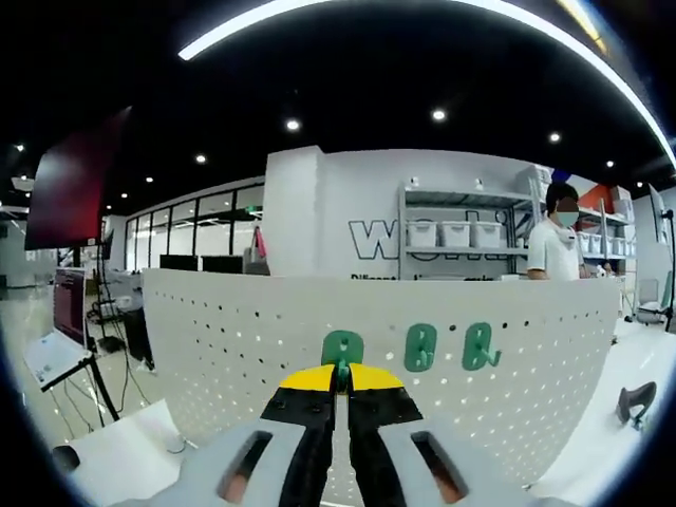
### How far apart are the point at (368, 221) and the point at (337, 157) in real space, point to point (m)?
0.95

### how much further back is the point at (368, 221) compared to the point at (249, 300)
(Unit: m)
2.35

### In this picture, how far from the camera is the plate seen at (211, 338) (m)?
0.22

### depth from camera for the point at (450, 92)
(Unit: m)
1.70

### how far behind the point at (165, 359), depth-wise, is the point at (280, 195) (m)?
2.27

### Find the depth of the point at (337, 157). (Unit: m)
2.67

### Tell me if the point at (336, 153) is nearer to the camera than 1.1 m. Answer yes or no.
No.

